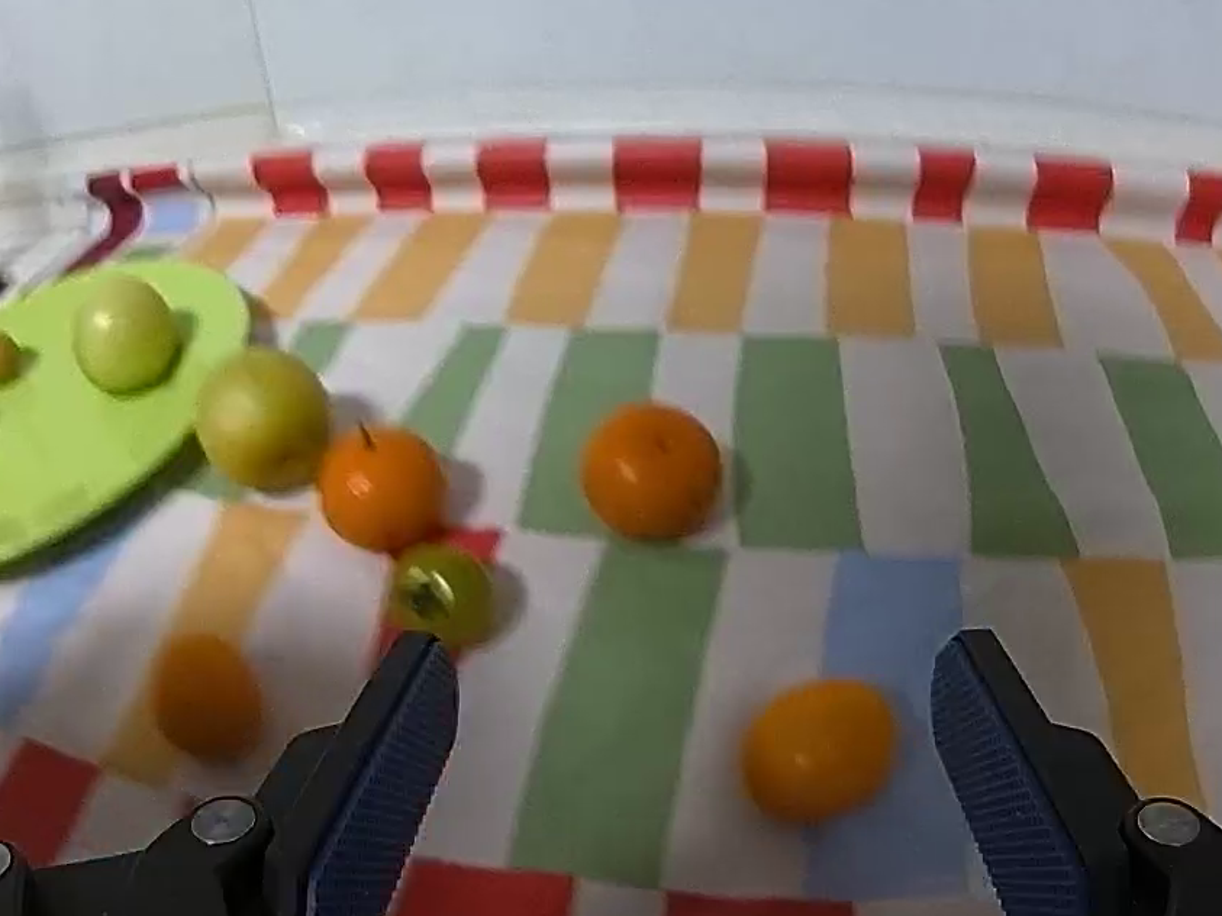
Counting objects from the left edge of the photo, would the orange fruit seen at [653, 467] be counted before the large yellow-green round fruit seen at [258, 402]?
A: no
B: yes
A: no
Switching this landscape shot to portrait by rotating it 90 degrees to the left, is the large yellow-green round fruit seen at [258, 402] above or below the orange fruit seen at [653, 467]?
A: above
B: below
B: below
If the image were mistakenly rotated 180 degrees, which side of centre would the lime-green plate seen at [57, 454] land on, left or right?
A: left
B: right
B: right
